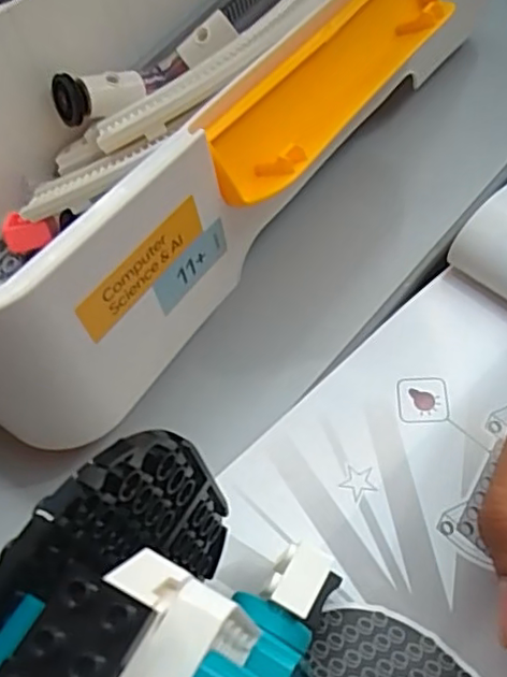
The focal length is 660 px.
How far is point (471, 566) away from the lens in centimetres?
18.3

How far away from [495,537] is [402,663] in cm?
4.8

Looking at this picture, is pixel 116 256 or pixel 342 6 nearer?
pixel 116 256

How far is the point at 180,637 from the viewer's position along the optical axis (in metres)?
0.109

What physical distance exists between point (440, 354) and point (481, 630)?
0.089 m

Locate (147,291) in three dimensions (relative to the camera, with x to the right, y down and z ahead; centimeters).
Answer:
(-3.0, -1.3, 19.3)

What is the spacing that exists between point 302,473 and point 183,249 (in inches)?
3.06

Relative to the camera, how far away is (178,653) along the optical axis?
4.22 inches

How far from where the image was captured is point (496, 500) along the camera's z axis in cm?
15.3

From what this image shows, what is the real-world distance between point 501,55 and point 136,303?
244 millimetres

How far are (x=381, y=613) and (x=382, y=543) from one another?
0.78 inches

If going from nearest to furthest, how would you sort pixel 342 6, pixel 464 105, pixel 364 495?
pixel 364 495 < pixel 342 6 < pixel 464 105

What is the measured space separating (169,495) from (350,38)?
0.553 feet

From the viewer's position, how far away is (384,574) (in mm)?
185

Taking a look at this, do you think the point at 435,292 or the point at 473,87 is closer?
the point at 435,292

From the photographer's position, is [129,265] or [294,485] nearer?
[129,265]

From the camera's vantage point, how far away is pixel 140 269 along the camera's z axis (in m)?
0.185

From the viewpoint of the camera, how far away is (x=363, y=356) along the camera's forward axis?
0.227 meters

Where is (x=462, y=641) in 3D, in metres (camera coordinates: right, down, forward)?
(0.058, 0.084, 0.173)

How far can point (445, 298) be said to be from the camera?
0.775 ft

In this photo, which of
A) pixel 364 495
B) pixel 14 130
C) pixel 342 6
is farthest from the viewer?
pixel 14 130

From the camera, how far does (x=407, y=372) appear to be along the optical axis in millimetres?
218

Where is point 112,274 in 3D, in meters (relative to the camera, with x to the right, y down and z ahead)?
(-0.036, -0.017, 0.177)
